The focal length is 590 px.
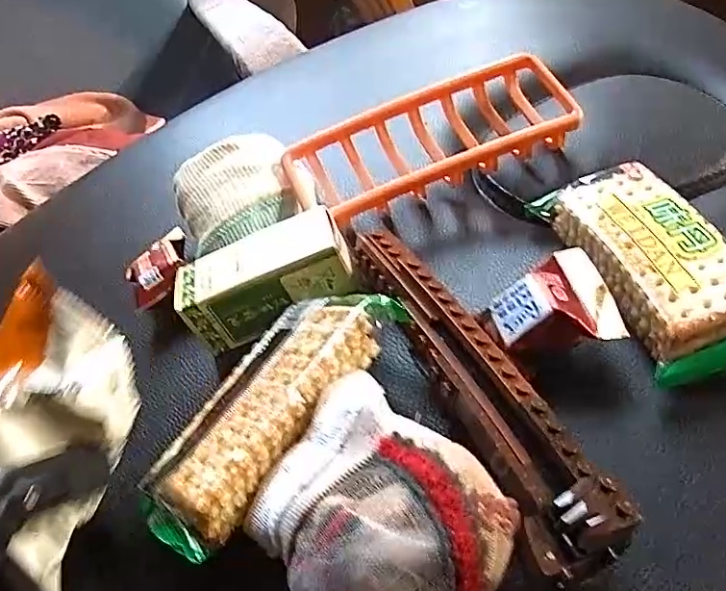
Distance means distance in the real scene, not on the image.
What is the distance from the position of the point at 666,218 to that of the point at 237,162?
7.63 inches

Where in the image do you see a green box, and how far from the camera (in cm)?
(262,279), 23.0 cm

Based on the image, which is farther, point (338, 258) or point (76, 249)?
point (76, 249)

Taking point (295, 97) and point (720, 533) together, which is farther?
point (295, 97)

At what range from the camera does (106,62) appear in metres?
0.86

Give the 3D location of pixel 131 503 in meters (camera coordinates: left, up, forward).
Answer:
(0.090, -0.080, 0.208)

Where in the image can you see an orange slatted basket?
(436, 135)

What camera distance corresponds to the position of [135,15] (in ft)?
2.76

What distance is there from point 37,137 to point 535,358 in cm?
71.9

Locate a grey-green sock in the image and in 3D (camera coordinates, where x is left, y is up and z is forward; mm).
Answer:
[234, 192], at (58, 50, 274)

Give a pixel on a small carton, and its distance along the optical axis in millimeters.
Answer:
(551, 308), 180 millimeters

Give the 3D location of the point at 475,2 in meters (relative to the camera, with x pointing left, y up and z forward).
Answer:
(-0.103, 0.250, 0.451)

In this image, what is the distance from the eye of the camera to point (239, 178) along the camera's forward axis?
10.92 inches

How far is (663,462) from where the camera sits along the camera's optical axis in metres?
0.16

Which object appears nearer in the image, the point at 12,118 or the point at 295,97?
the point at 295,97

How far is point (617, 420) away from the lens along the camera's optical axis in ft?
0.57

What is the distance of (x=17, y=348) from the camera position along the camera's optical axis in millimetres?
201

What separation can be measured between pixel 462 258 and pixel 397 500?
0.444 ft

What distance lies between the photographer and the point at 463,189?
0.919 feet

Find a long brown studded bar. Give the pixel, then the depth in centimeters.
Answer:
(493, 395), 17.3 centimeters

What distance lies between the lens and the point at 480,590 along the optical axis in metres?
0.12

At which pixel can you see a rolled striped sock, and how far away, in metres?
(378, 539), 0.125 metres

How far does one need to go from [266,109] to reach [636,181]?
276 millimetres
